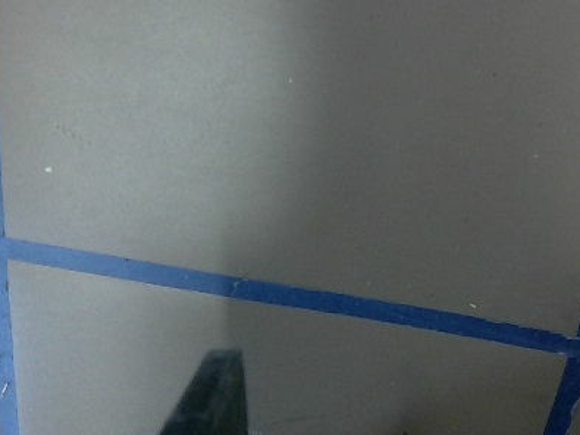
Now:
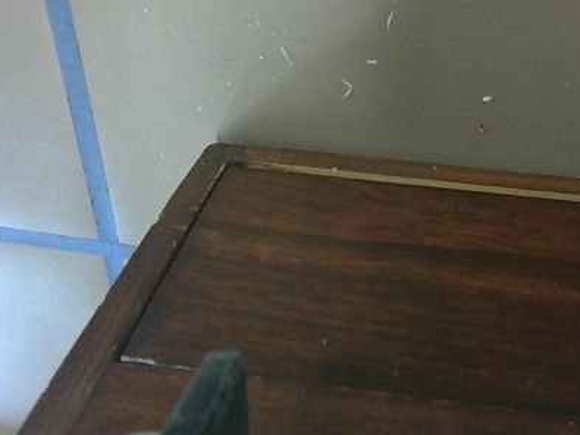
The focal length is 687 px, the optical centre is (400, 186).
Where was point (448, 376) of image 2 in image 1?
out of view
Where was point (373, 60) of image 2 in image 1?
out of view
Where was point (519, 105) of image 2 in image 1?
out of view
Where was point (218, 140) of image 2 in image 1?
out of view
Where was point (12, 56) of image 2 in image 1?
out of view
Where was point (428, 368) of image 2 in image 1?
out of view
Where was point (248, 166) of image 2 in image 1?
out of view
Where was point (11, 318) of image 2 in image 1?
out of view
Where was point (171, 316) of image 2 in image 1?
out of view
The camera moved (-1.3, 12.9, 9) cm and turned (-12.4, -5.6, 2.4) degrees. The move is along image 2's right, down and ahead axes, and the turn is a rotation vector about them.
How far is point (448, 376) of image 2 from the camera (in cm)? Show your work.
Match in image 1: out of view, so can't triangulate
Depth ≈ 19.7 cm
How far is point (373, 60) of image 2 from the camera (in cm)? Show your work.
Match in image 1: out of view, so can't triangulate
Depth ≈ 26.0 cm
